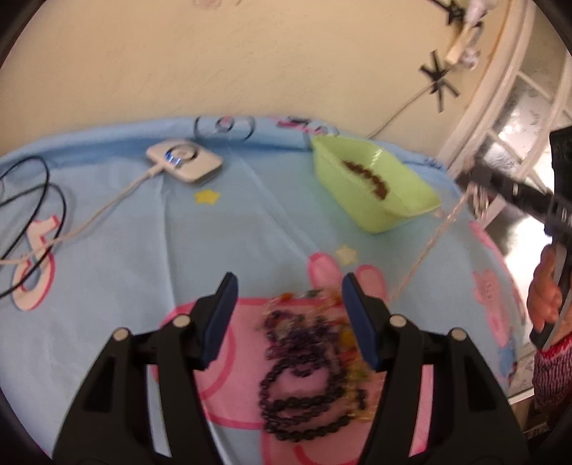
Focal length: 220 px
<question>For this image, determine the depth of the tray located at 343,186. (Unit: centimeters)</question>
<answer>about 25.5 centimeters</answer>
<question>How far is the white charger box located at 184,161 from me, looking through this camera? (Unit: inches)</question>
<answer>about 8.9 inches</answer>
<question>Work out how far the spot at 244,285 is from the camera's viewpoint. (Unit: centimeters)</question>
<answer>about 16.8 centimeters</answer>
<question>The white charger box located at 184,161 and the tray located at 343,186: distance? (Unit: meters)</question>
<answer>about 0.190 meters</answer>
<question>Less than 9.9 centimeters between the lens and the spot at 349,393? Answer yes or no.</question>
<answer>no</answer>
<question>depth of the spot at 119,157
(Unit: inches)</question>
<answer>about 8.1 inches</answer>
